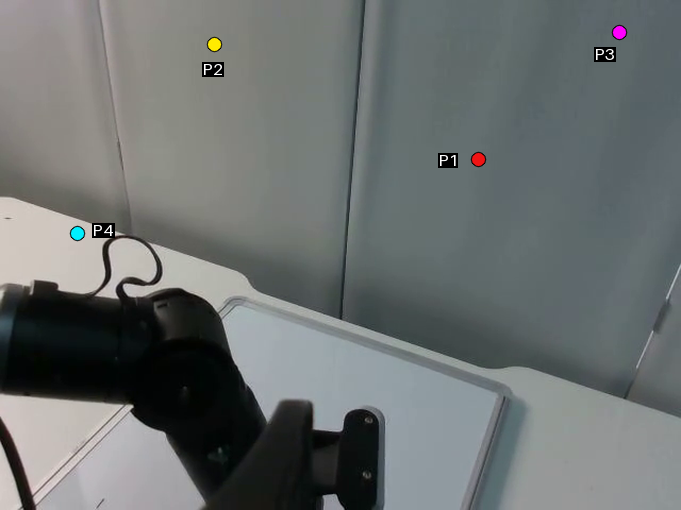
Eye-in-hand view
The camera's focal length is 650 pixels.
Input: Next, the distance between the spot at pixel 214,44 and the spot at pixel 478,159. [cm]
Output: 36.3
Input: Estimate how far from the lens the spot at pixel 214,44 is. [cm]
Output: 82.2
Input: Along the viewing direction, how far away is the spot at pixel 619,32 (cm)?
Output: 60.8
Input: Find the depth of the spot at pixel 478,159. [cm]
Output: 73.8
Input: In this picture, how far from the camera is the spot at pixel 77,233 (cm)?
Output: 100.1
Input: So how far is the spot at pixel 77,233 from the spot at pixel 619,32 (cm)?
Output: 78.7
